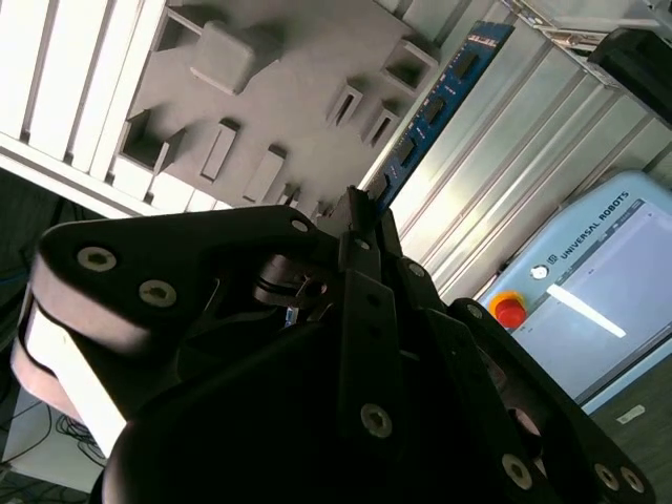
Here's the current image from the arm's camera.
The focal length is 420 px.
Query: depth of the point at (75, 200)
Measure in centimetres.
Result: It's 41.2 centimetres away.
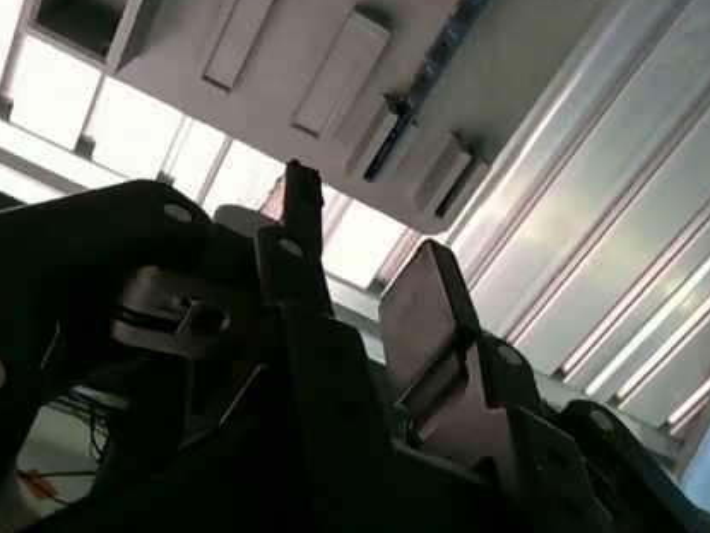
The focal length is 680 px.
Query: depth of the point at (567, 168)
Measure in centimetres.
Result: It's 32.5 centimetres away.
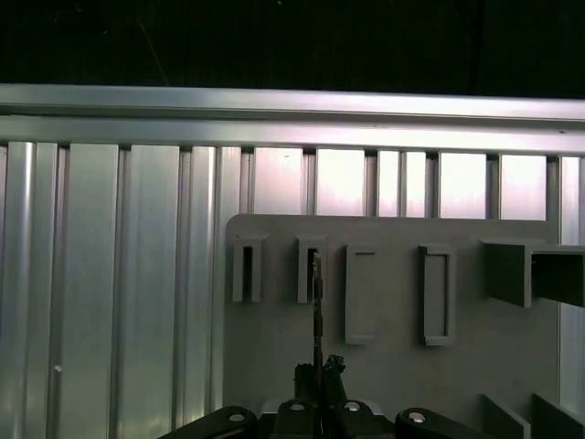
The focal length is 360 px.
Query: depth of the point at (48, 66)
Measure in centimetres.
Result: It's 101.2 centimetres away.
